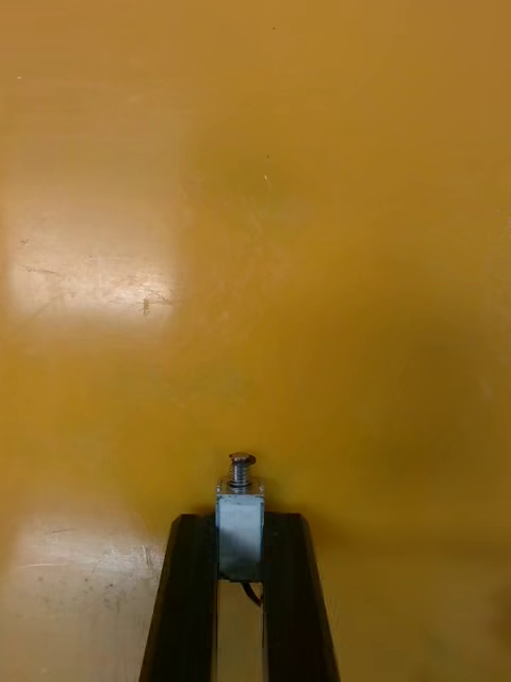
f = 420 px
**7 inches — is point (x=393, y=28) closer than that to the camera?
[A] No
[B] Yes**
[B]

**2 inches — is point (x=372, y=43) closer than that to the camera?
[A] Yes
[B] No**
[B]

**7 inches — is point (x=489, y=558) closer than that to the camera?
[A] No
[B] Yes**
[B]

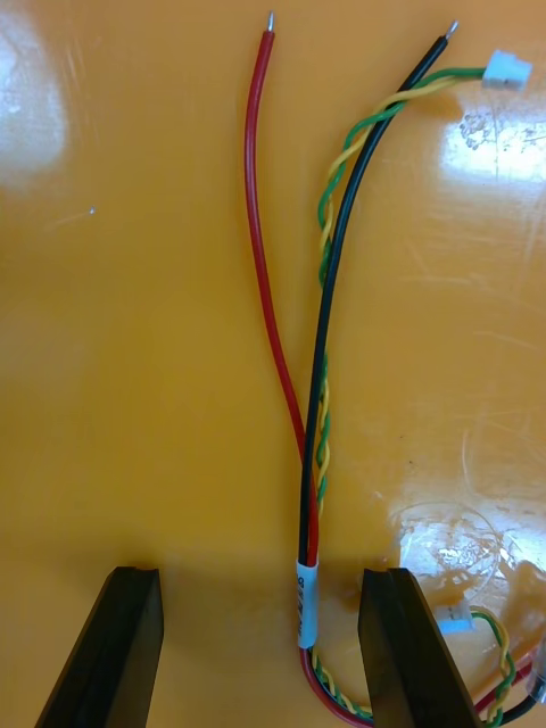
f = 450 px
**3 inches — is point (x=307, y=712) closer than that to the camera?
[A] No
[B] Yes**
[A]

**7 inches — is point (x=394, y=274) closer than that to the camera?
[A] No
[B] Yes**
[B]

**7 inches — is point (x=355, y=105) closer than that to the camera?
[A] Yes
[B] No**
[A]

